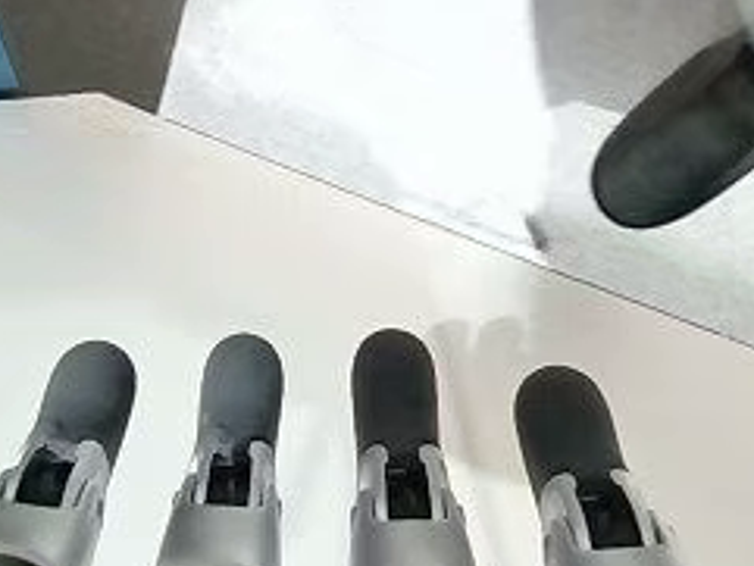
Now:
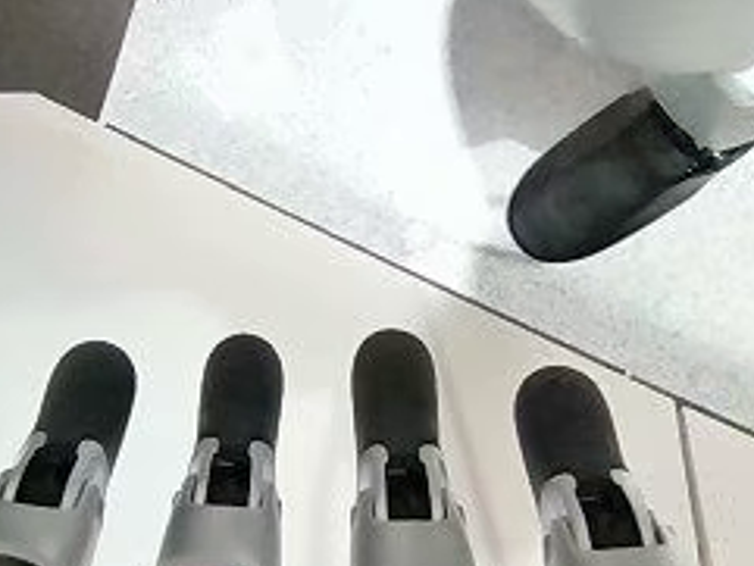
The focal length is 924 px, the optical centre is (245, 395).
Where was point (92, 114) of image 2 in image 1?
[151, 108]
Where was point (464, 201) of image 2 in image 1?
[542, 169]
